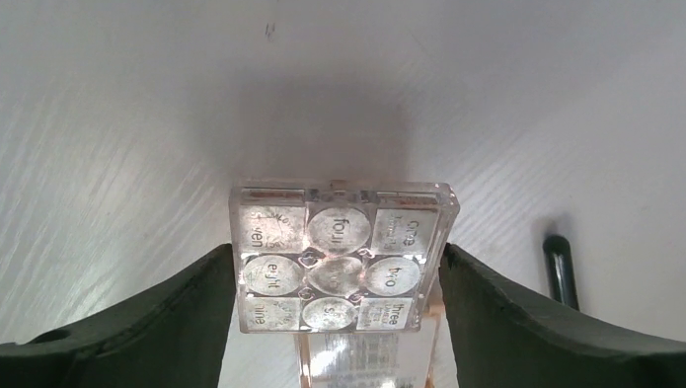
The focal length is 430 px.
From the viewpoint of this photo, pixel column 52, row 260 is 16.2 centimetres away.
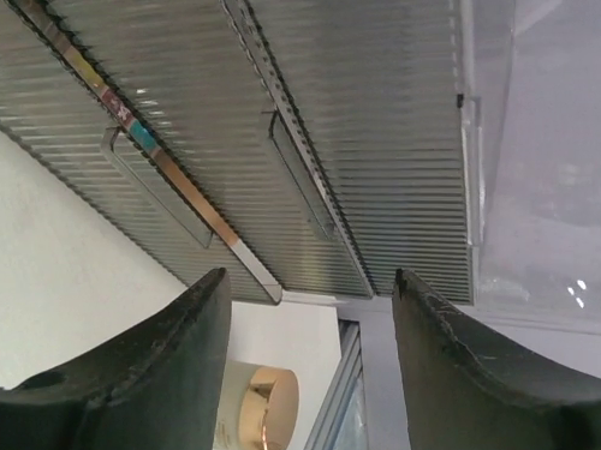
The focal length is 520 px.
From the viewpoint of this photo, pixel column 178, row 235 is 22.5 centimetres away.
